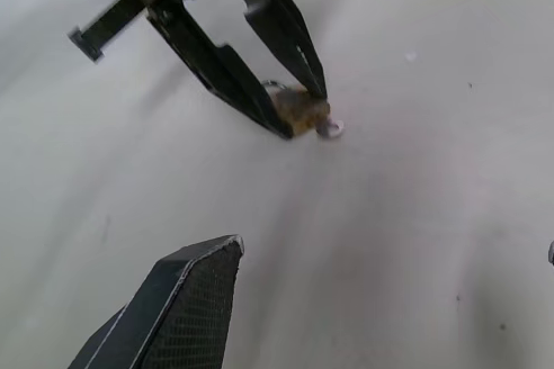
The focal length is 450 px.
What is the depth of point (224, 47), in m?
0.176
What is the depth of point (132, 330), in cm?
6.4
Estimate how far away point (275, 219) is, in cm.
17.0
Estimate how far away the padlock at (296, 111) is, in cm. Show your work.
True span ≈ 1.7 cm
Edge pixels: (284, 120), (316, 99)
Span in the image = √((316 - 284)² + (120 - 99)²) = 38 px
Distance = focal length · true span / span in the image = 450 · 1.7 / 38 = 20.1 cm
